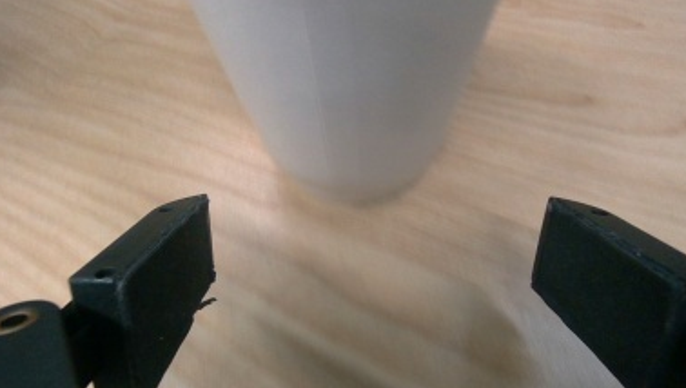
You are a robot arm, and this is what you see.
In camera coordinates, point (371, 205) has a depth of 13cm.
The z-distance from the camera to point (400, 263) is 12cm.
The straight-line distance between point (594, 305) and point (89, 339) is 9cm.
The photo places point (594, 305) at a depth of 8cm.
